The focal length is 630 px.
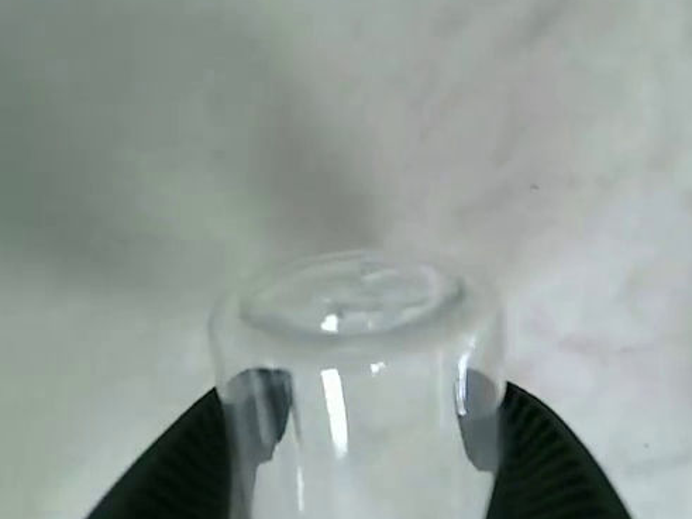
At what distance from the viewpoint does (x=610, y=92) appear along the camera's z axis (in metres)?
0.149

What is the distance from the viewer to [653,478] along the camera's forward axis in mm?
189

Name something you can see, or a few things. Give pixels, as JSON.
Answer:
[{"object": "clear bottle", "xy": [348, 322]}]

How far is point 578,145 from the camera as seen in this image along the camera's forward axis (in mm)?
151

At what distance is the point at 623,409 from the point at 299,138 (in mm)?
120

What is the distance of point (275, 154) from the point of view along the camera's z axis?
13.4cm

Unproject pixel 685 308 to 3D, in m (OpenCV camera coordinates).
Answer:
(0.095, 0.014, 0.173)

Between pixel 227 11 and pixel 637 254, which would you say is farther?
pixel 637 254

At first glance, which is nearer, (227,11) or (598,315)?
(227,11)

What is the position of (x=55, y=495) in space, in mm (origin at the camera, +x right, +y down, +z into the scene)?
(-65, 53, 143)

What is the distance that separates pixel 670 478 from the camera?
0.190 meters

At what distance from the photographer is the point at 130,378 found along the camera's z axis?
0.141 metres

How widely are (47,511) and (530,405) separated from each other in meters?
0.109

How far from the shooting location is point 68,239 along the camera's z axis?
0.426ft

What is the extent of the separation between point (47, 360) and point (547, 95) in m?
0.123

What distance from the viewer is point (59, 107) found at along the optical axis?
0.400 ft

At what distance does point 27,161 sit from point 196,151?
31mm
